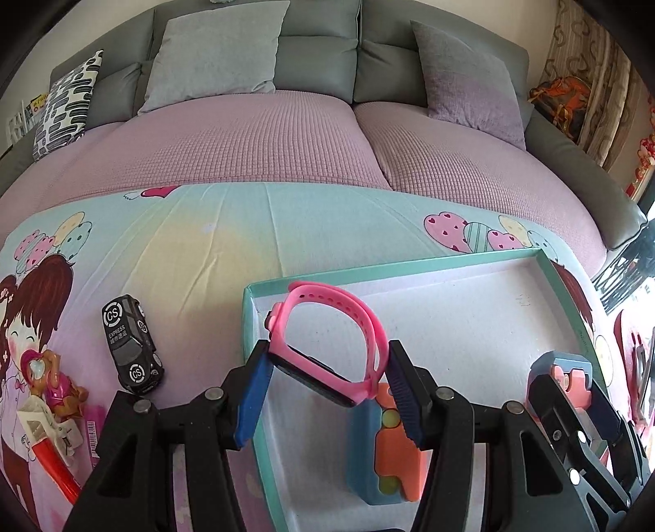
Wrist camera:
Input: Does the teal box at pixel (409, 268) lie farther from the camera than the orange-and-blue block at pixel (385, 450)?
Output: Yes.
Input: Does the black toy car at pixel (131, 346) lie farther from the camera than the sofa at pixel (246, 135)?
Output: No.
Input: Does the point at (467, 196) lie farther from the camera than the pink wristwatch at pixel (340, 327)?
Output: Yes.
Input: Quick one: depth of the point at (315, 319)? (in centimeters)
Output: Approx. 16.3 cm.
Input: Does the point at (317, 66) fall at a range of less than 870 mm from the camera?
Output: Yes.
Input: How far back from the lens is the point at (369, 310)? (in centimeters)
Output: Approx. 11.8 cm.
